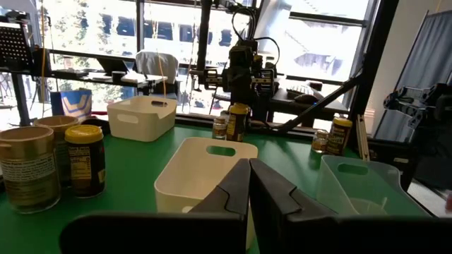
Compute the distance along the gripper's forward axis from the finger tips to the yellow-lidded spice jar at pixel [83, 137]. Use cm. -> 21.1
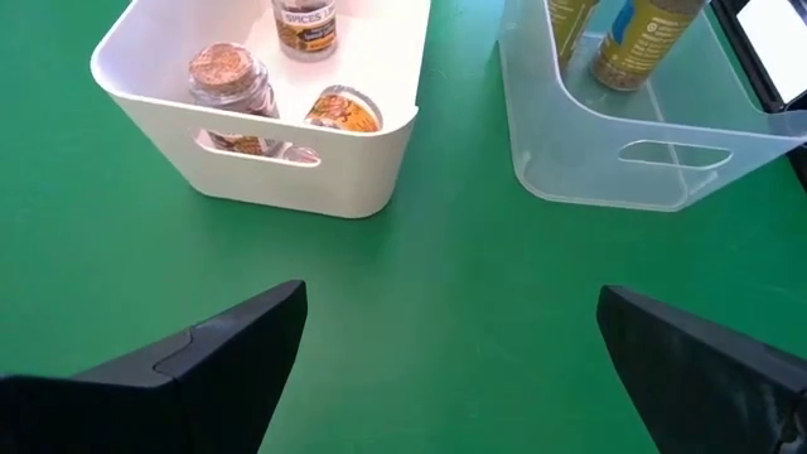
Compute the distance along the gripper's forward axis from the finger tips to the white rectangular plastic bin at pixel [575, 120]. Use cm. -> 10.7
